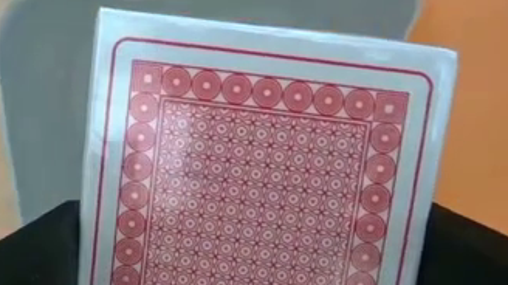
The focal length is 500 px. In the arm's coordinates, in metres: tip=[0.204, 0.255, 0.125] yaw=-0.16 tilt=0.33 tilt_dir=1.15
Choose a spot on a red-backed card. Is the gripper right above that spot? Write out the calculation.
Red-backed card: pixel (268, 129)
Going straight down, the gripper lands at: (240, 215)
Error right in the picture ≈ 0.001 m
Error up in the picture ≈ 0.019 m
Picture right, in the arm's axes = (cos(yaw), sin(yaw)) = (cos(-0.16), sin(-0.16)) = (0.987, -0.159)
Picture up, in the arm's axes = (-sin(yaw), cos(yaw)) = (0.159, 0.987)
Move = error right × picture right + error up × picture up = 0.001 × (0.987, -0.159) + 0.019 × (0.159, 0.987) = (0.004, 0.019) m
New position = tip + move = (0.204, 0.255) + (0.004, 0.019) = (0.208, 0.274) m
Distance to move = √(0.004² + 0.019²) = 0.019 m
Lined up (within 0.02 m)? 0.019 < 0.02, so yes
